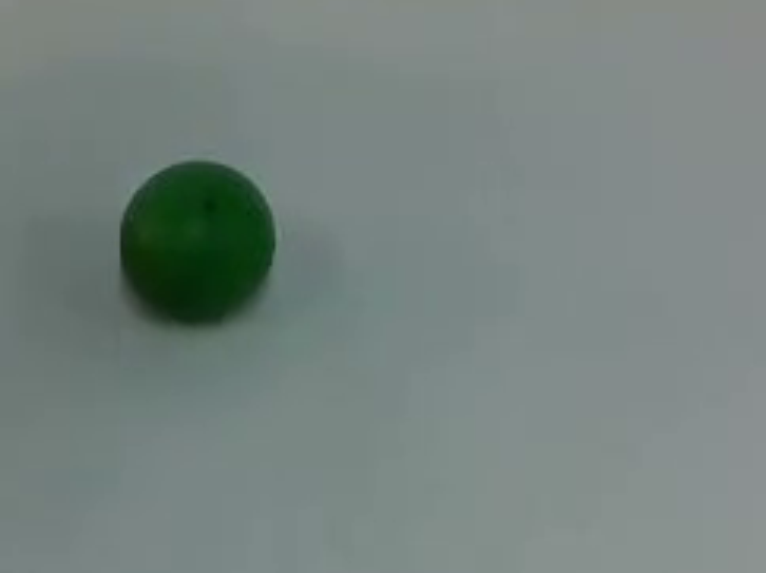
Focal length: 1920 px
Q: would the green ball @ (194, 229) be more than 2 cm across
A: yep
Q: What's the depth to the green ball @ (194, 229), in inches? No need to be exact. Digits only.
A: 21
